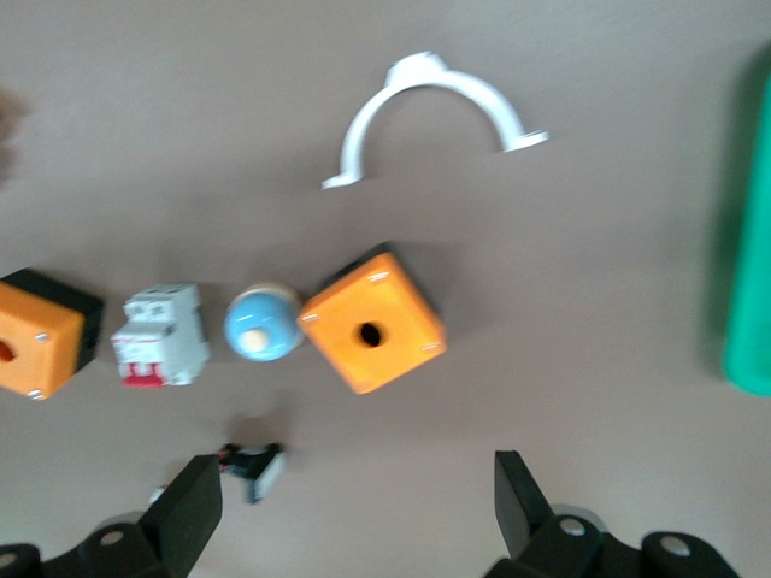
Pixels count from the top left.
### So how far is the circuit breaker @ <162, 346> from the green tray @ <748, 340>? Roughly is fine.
452 millimetres

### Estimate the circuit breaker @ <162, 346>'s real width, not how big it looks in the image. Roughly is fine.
71 millimetres

